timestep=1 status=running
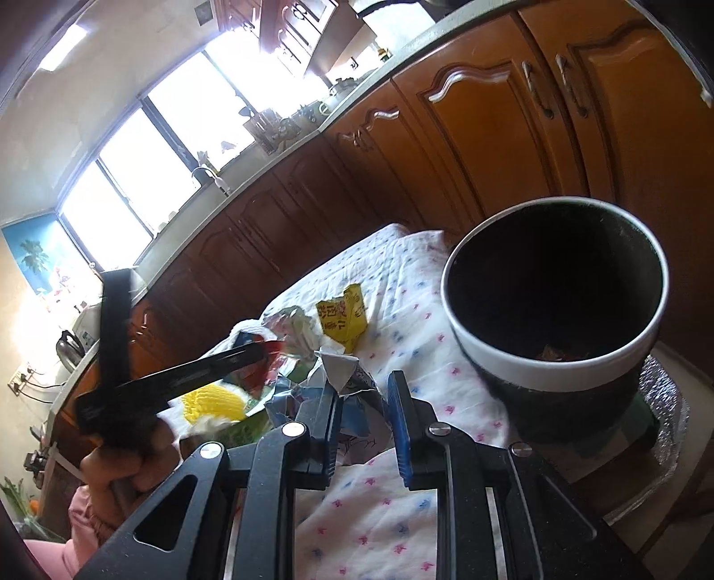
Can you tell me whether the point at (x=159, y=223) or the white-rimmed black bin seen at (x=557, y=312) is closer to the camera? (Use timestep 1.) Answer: the white-rimmed black bin seen at (x=557, y=312)
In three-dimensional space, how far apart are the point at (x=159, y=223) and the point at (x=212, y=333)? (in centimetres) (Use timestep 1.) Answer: around 113.5 cm
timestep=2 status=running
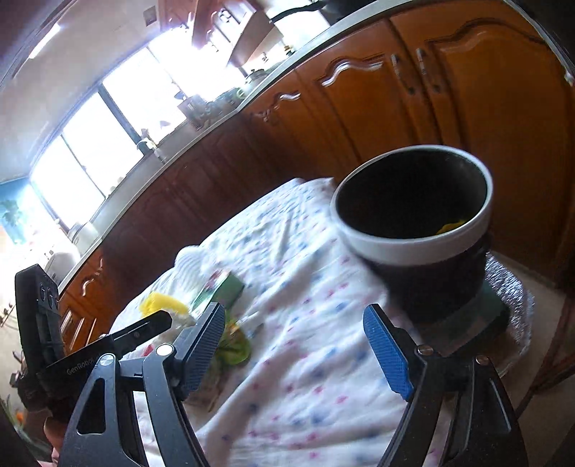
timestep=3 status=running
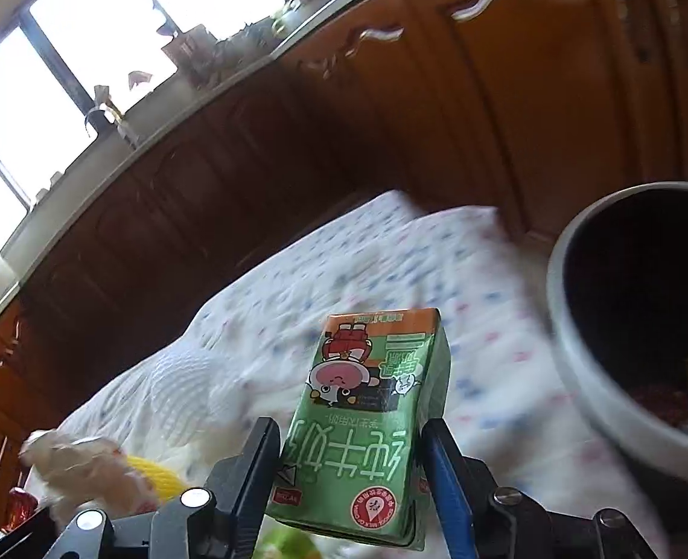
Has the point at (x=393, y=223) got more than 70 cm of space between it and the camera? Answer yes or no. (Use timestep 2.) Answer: no
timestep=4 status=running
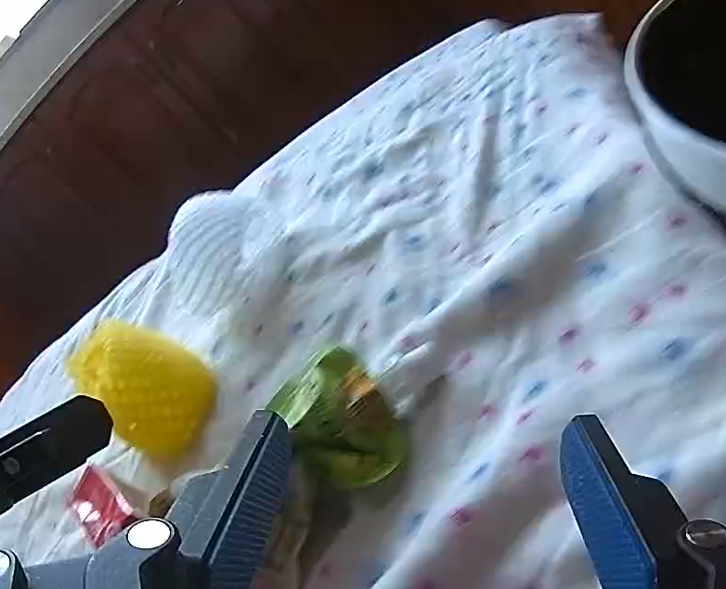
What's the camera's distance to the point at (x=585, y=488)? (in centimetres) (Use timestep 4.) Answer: around 9.8 cm
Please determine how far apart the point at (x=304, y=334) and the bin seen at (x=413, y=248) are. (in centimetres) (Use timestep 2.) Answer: around 12.4 cm
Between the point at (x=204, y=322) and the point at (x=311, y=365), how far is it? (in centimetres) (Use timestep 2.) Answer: around 11.1 cm
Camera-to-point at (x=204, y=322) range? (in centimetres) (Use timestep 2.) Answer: around 9.7 cm
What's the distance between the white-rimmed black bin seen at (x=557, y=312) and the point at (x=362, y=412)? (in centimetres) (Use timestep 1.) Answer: around 28.0 cm
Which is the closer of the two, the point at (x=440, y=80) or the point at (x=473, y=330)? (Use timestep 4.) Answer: the point at (x=473, y=330)
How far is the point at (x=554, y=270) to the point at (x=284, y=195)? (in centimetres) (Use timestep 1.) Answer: around 145.7 cm
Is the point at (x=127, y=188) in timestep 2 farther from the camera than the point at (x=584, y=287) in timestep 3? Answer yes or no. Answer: yes
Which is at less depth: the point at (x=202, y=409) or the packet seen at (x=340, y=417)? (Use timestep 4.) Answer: the packet seen at (x=340, y=417)
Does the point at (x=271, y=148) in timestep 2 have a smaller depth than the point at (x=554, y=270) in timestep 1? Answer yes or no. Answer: no
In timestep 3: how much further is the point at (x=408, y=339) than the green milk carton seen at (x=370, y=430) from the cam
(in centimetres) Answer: around 2.5 cm
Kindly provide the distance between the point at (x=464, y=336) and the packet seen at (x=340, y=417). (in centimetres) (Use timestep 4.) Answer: around 5.9 cm
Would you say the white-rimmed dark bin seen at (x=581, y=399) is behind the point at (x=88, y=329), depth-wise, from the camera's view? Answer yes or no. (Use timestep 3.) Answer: no
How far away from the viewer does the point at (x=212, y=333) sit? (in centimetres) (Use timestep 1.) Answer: around 157.2 cm
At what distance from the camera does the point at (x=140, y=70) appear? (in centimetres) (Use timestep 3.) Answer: around 150.8 cm
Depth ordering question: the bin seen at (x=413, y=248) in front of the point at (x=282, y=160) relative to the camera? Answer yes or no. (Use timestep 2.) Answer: yes
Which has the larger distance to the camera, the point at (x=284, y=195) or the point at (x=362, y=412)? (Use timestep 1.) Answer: the point at (x=284, y=195)
